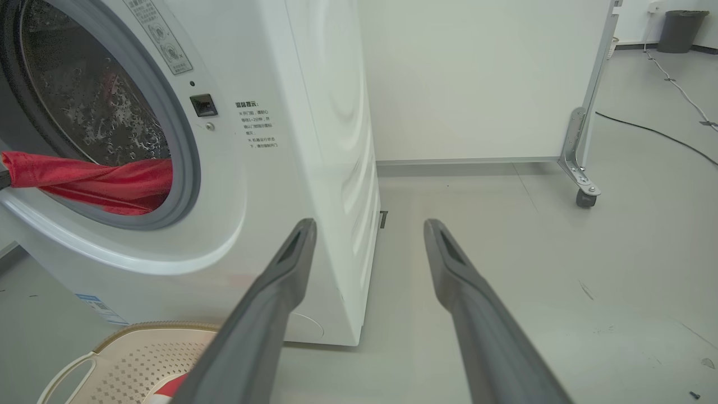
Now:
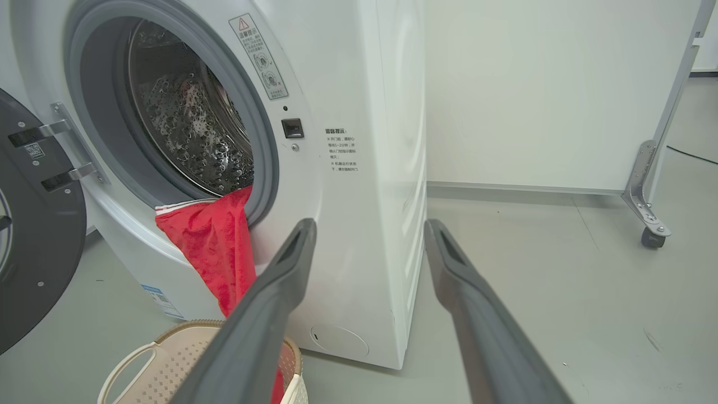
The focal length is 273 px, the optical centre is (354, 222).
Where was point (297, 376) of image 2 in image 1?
hidden
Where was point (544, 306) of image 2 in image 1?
[491, 270]
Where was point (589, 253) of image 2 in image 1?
[531, 218]
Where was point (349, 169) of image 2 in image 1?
[268, 145]
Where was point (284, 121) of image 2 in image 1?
[193, 98]
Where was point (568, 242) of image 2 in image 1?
[512, 209]
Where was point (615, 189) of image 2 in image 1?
[552, 155]
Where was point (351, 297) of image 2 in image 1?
hidden
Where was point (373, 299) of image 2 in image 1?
[319, 279]
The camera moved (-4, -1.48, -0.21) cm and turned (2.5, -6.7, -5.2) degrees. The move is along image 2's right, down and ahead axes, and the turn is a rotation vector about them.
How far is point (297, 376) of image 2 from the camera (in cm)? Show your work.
In image 1: hidden, so can't triangulate
Estimated depth ≈ 38.5 cm
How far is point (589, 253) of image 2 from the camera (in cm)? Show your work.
In image 1: (531, 218)
Lens distortion: too large to triangulate
Estimated depth ≈ 68.5 cm
